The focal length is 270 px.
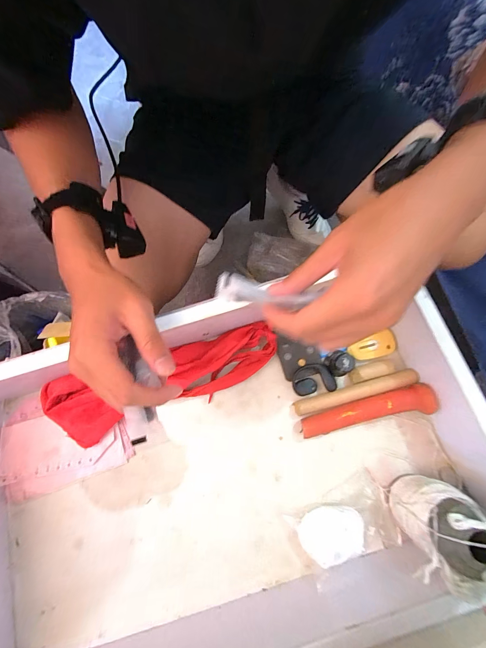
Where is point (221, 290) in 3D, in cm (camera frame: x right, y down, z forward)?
(-1.9, -3.0, 23.9)

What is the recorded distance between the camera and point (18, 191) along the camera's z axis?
787 mm

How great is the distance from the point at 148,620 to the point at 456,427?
1.271ft

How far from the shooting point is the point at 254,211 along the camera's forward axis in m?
0.552

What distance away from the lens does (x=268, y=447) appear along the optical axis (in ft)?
1.081

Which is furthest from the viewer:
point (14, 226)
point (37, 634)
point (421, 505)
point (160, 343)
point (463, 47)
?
point (14, 226)

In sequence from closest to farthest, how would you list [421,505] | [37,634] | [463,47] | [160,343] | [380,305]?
[380,305] → [160,343] → [421,505] → [37,634] → [463,47]

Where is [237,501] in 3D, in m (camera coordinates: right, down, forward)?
(-0.006, 0.207, 0.311)

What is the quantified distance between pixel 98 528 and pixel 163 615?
11.5cm

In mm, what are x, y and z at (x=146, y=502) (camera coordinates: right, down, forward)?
(-116, 213, 319)

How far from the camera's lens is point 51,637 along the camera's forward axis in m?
0.283

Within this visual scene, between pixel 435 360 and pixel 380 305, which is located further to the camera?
pixel 435 360

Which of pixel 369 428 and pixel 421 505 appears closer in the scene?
pixel 421 505

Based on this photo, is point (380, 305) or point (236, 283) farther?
point (236, 283)

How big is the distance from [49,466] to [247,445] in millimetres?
241

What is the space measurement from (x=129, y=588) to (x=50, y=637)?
0.092m

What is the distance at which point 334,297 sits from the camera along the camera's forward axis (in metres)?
0.165

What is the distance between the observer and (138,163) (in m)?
0.502

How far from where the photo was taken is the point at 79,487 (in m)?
0.319

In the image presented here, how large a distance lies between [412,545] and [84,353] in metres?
0.361

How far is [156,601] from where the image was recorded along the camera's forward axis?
287mm

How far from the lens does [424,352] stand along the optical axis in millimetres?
302

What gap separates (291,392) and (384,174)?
0.252m
